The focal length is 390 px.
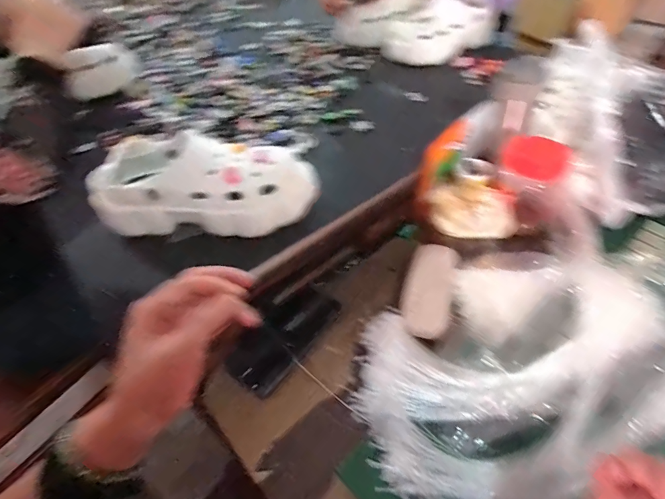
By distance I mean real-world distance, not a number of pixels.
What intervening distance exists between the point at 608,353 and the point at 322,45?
0.846 meters

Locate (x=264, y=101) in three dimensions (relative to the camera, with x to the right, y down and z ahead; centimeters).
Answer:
(-13.2, -28.7, 76.2)

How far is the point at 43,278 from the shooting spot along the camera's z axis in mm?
762

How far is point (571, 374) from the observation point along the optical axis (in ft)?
1.469

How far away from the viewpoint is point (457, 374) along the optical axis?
459mm

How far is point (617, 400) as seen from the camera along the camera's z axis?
0.426 m

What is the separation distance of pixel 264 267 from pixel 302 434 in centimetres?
20.0

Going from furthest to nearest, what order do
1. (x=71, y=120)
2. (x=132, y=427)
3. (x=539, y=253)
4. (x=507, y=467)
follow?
(x=71, y=120) > (x=539, y=253) > (x=507, y=467) > (x=132, y=427)

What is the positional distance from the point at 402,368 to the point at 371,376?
3.8 centimetres

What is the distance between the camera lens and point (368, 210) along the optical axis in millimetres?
570

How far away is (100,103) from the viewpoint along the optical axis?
793mm

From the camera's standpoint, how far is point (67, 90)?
0.746 meters

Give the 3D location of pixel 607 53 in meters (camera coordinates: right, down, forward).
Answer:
(0.416, -0.297, 0.584)

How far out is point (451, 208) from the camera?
1.923 feet

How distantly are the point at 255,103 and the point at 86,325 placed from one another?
23.40 inches

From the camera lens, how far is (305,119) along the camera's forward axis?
28.63 inches

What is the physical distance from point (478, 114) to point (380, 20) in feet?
1.347

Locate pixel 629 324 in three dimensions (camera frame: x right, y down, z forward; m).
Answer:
(0.364, 0.092, 0.472)

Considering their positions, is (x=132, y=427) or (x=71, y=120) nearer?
(x=132, y=427)

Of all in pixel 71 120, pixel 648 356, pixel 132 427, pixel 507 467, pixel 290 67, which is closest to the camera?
pixel 132 427

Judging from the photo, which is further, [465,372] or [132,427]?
[465,372]

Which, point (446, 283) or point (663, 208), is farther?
point (663, 208)

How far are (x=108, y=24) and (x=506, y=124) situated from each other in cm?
111.4
